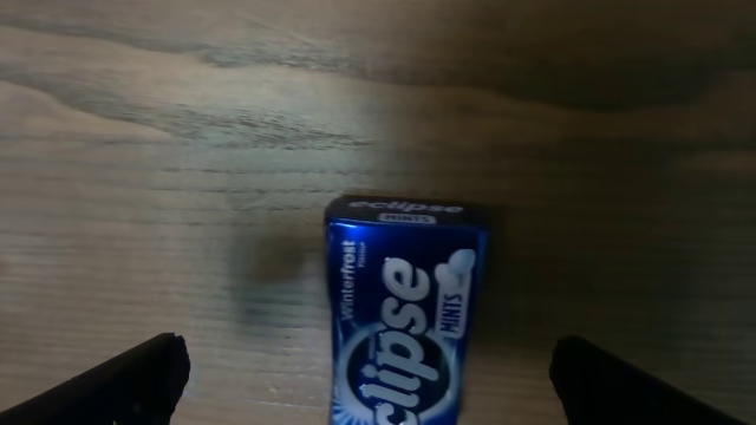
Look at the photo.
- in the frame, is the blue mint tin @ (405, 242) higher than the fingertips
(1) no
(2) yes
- 2
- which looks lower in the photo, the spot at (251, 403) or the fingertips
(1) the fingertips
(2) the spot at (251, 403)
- 2
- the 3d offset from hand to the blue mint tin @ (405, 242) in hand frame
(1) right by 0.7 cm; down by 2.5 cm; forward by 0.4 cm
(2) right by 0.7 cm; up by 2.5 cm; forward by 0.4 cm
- 2
